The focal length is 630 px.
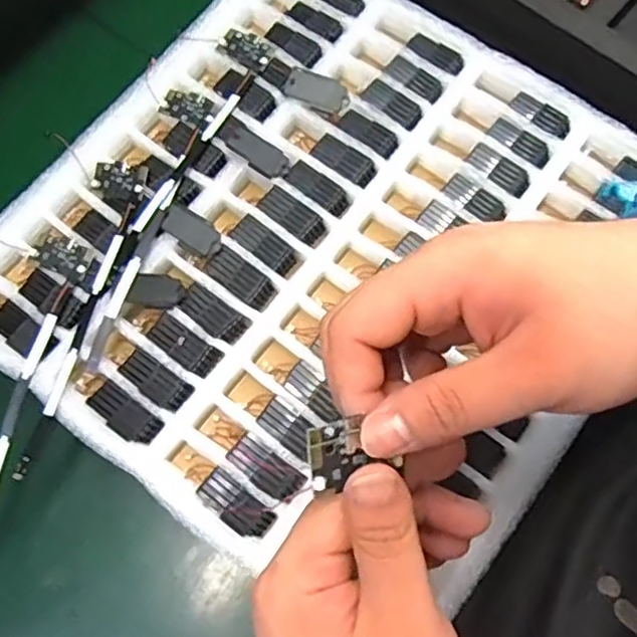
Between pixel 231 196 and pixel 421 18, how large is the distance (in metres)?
0.17

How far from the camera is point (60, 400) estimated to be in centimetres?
34.6

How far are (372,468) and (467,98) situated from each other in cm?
28.5

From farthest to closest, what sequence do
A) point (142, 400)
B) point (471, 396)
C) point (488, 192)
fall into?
point (488, 192) > point (142, 400) > point (471, 396)

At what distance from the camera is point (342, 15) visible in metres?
0.42

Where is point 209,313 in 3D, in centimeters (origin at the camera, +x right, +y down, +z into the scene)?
(-6.3, -0.3, 36.0)

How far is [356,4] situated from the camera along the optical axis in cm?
42.3

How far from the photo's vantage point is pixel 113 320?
0.35m

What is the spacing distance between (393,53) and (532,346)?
28.1 cm

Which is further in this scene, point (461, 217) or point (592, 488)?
point (461, 217)

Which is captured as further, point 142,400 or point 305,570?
point 142,400

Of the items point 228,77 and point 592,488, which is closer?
point 592,488

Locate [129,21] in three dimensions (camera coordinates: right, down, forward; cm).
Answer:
(-15.2, -23.8, 50.2)

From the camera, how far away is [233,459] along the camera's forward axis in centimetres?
33.6

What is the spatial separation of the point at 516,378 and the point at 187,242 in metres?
0.23

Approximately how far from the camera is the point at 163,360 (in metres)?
0.35

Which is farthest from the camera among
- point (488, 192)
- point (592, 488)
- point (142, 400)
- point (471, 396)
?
point (488, 192)

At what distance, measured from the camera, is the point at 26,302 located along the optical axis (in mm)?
363

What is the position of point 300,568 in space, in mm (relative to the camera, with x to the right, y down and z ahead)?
(-6, 85, 215)

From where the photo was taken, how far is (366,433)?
0.21 meters

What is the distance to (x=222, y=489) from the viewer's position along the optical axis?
0.33 meters

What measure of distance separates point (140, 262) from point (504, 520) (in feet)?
0.80

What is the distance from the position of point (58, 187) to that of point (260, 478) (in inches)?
8.50
